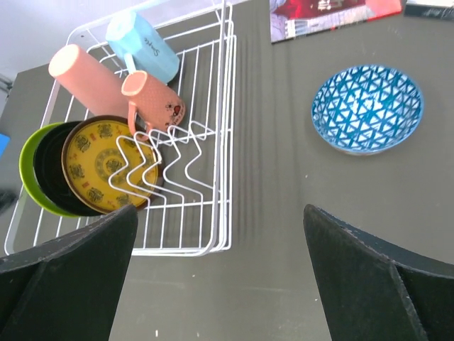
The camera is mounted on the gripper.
Operator: To slide the black plate at pixel <50, 175> to the nearest side edge of the photo, which way should it move, right or left?
Robot: left
Operator: If the camera wanted to lean toward the lime-green plate at pixel <25, 159>, which way would it lean, right or left?
Robot: left
Operator: Would turning the camera left swing it toward or away from the yellow plate at pixel <92, 156>?
Robot: toward
